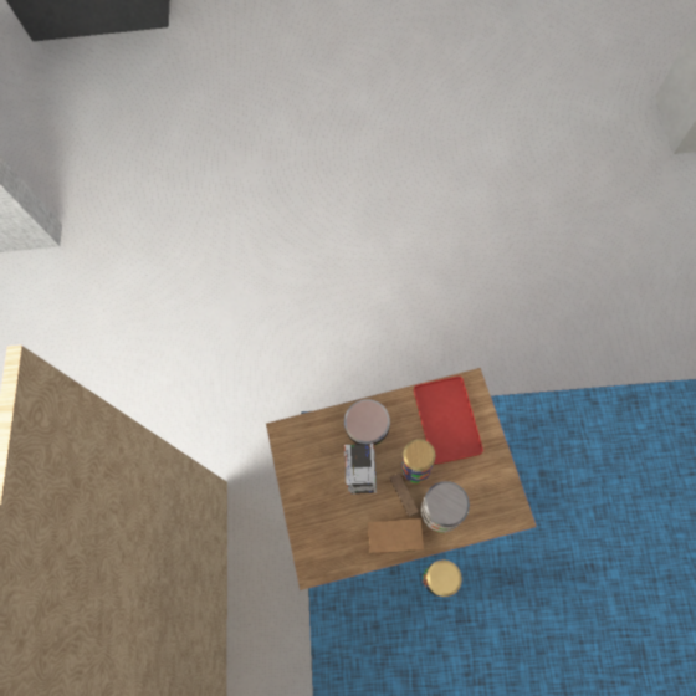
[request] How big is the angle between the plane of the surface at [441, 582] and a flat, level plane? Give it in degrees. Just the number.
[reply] 0
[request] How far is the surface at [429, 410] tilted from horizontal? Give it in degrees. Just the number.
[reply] 1
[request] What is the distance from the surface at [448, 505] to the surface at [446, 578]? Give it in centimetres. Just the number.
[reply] 11.6
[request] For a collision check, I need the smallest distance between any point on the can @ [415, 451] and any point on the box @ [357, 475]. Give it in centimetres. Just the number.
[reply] 4.9
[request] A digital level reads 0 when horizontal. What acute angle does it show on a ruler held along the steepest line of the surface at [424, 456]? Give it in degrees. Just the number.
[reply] 1
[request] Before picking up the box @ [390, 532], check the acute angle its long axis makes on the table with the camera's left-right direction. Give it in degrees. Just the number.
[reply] 4
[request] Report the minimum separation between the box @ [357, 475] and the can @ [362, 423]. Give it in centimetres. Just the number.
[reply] 1.8
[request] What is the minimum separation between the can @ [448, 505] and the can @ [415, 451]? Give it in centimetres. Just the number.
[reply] 2.4
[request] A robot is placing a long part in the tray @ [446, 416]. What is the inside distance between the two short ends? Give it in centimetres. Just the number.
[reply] 15.1
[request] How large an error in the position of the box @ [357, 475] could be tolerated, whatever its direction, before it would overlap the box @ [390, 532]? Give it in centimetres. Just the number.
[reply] 5.3
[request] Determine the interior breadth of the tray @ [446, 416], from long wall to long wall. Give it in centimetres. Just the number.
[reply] 9.4
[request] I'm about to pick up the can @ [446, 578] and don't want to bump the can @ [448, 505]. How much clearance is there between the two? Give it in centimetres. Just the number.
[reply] 5.2
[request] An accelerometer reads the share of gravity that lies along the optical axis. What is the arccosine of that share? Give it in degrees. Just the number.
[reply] 22
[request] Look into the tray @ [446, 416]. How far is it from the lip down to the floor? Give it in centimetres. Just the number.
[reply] 1.0
